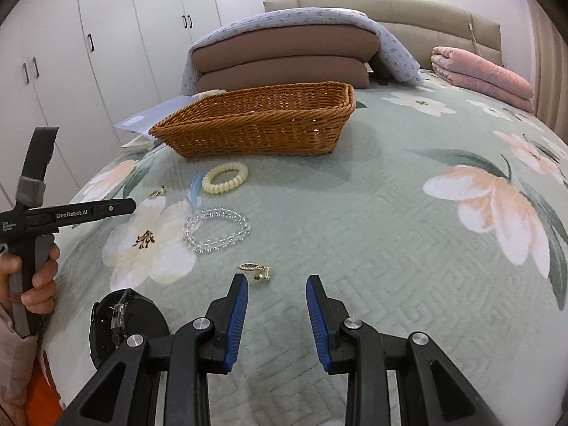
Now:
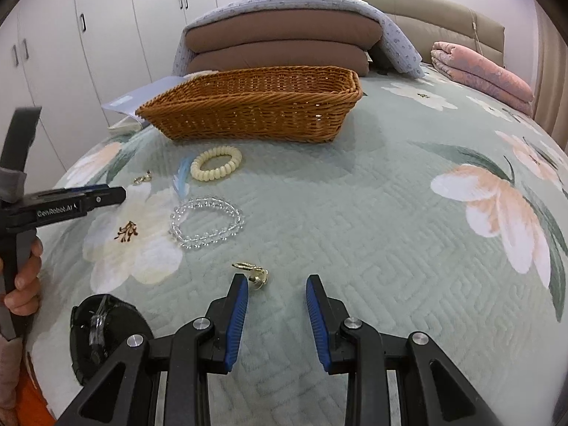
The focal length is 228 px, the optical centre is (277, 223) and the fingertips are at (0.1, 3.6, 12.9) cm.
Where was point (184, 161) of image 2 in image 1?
[196, 177]
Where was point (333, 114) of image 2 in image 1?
[329, 128]
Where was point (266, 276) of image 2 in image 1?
[268, 273]
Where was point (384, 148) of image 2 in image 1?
[380, 157]
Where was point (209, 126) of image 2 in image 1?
[217, 143]
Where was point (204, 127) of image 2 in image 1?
[213, 144]
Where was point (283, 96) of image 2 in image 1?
[282, 114]
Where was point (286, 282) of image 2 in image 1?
[286, 278]
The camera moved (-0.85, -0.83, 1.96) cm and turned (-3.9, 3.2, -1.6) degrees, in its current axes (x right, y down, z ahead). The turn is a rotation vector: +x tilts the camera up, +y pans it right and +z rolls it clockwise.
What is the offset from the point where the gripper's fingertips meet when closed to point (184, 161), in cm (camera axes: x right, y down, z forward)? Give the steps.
In image 1: (196, 177)
Lens distortion: small
With the camera's turn undone = (196, 177) rotated by (3.9, -3.2, 1.6) degrees = (181, 157)
Disparity in y = 157 − 161 = -4 px, too small to triangulate
Depth by eye ≈ 22.3 cm
Right of the camera ≈ -9.9 cm
Down from the camera ≈ -6.6 cm
Offset = (right, down, depth) − fingertips = (-9.9, -6.6, 22.3) − (0.1, 3.6, 12.9) = (-10.0, -10.2, 9.4) cm
Between the fingers? no
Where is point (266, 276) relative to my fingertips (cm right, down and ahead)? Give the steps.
In image 1: (268, 273)
Lens distortion: small
With the camera's turn undone = (268, 273) rotated by (3.9, -3.2, 1.6) degrees = (254, 257)
Disparity in y = 257 − 276 = -19 px
Pixels from centre = 257 − 223 = 34 px
Depth = (focal length × move down − pixels from centre × move ahead) ÷ disparity = (228 × (-0.83) − 34 × 1.96) ÷ (-19) = (-189.24 − 66.64) ÷ (-19) = -255.88 ÷ (-19) = 13.5 cm
Right of the camera = (x − centre x) × depth ÷ focal length = (266 − 277) × 13.5 ÷ 228 = -0.7 cm
Down from the camera = (y − centre y) × depth ÷ focal length = (276 − 223) × 13.5 ÷ 228 = 3.1 cm
Offset = (right, down, depth) − fingertips = (-0.7, 3.1, 13.5) − (0.1, 3.6, 12.9) = (-0.8, -0.5, 0.6) cm
Between the fingers? maybe
